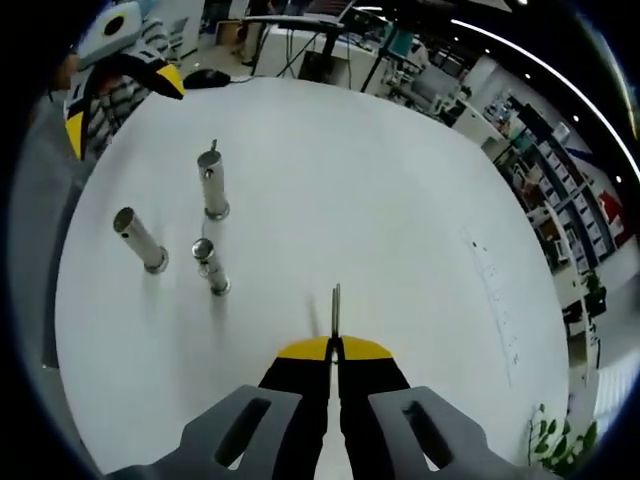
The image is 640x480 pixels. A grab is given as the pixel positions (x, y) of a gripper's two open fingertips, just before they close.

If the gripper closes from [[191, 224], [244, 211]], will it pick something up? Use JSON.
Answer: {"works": false, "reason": "misses"}

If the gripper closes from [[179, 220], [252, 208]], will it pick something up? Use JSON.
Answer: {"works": false, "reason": "misses"}

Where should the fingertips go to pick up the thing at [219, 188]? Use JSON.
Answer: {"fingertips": [[189, 193], [236, 182]]}

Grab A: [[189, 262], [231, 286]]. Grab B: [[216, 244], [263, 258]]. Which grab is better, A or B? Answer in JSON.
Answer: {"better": "A", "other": "slips"}

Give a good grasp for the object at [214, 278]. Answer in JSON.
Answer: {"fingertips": [[188, 266], [235, 280]]}

